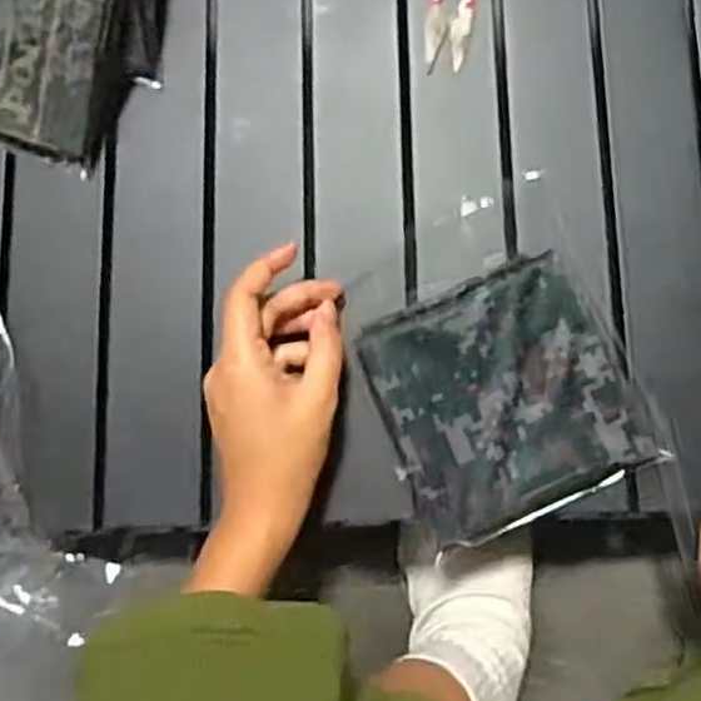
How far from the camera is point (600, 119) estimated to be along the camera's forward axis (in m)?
0.457

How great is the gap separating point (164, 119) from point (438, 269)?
0.185m

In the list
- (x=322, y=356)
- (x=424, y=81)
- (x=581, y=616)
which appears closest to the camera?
(x=322, y=356)

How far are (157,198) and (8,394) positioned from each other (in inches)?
5.27

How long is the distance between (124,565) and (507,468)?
0.234m

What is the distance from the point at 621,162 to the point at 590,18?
93 millimetres

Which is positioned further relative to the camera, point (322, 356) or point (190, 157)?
point (190, 157)

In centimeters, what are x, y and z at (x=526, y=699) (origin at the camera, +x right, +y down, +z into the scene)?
(11.6, 22.2, 54.0)

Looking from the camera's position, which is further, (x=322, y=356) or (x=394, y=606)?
(x=394, y=606)

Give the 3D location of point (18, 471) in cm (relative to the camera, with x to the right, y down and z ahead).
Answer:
(-17.6, 6.1, 45.5)

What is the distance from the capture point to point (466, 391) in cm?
43.2

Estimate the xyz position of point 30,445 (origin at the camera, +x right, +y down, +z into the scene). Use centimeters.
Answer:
(-17.0, 4.7, 45.4)

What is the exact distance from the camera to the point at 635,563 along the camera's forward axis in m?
0.522

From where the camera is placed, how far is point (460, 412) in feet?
1.427

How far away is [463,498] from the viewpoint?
0.432 metres

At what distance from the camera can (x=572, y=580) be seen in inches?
21.02

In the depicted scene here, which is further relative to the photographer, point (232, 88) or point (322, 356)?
point (232, 88)

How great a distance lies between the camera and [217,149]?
47.0 cm

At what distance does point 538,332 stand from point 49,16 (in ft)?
1.053

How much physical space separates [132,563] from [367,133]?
0.953 ft

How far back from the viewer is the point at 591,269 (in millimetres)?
447

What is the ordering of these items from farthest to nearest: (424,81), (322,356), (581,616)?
(581,616) > (424,81) > (322,356)

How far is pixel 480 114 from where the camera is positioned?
458 millimetres
